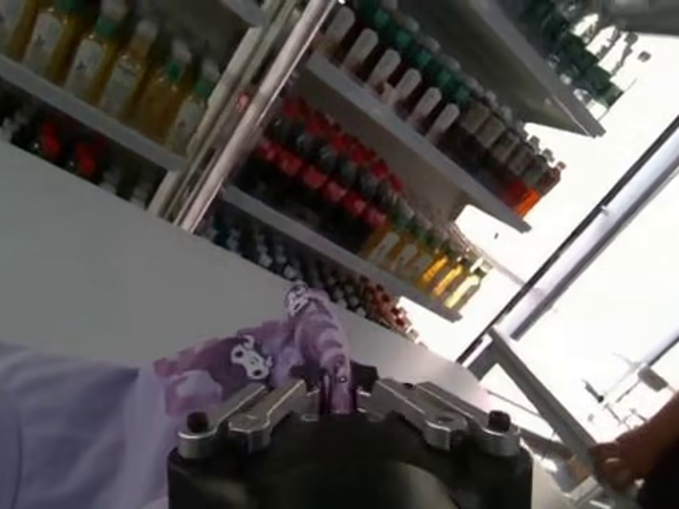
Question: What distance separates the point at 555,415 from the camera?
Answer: 111.4 cm.

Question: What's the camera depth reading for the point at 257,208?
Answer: 109.7 cm.

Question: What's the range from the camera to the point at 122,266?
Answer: 39.2 cm.

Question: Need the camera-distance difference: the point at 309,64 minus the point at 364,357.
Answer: 46.4 cm.

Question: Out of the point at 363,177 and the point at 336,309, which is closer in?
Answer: The point at 336,309.

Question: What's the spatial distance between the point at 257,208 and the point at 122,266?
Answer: 71.6 cm.

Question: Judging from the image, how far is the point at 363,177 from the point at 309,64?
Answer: 30.7 cm.

